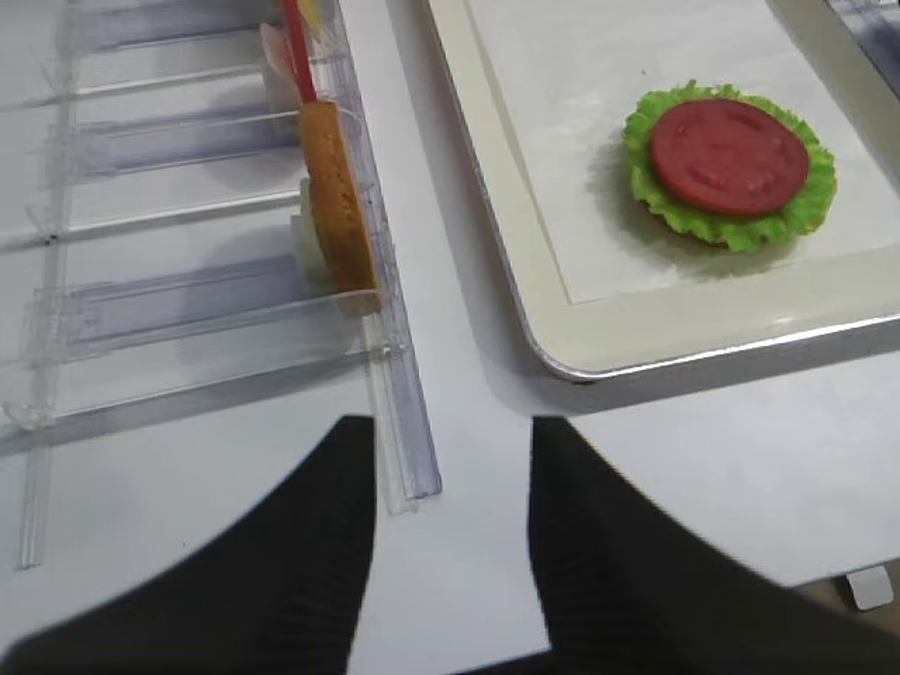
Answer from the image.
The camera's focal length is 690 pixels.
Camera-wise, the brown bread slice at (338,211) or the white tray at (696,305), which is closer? That would be the brown bread slice.
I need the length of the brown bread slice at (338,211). Roughly 0.084 meters at its longest.
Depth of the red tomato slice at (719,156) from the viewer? Somewhere near 0.370 meters.
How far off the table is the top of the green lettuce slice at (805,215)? Its top is 0.026 meters up.
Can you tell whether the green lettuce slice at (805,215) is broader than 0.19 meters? no
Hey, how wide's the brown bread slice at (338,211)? My estimate is 0.019 meters.
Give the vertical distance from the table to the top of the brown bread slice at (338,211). Its top is 0.096 meters up.
